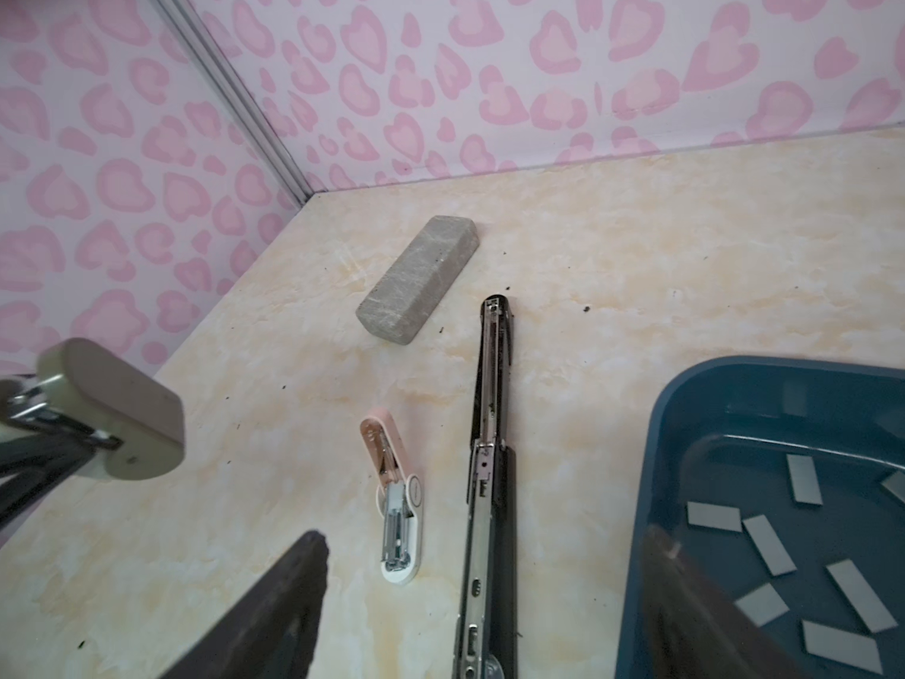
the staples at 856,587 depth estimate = 7.8 inches
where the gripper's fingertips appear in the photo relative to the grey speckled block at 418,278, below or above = below
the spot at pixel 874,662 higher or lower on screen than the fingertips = lower
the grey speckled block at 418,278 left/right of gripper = left
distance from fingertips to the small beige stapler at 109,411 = 5.4 inches
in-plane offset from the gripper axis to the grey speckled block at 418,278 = 2.4 inches to the left and 2.5 inches down
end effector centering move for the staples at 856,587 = 7.4 inches to the right and 4.3 inches down
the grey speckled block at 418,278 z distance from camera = 16.9 inches
